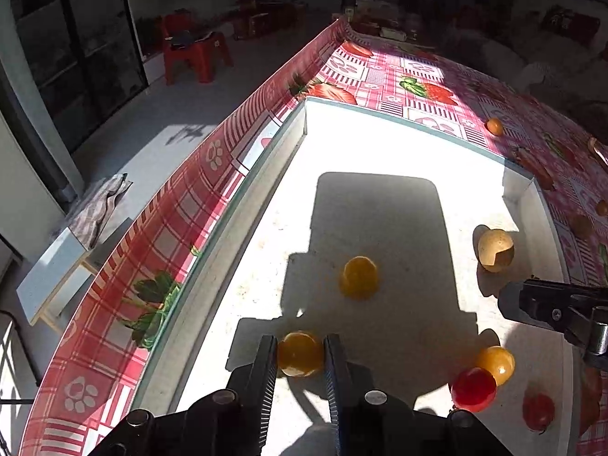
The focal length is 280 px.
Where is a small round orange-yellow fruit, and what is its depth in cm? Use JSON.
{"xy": [299, 351], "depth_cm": 11.3}
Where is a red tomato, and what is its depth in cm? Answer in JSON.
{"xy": [473, 388], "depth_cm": 10.4}
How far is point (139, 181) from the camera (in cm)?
100.6
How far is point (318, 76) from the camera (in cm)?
27.5
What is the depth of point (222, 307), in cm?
14.1
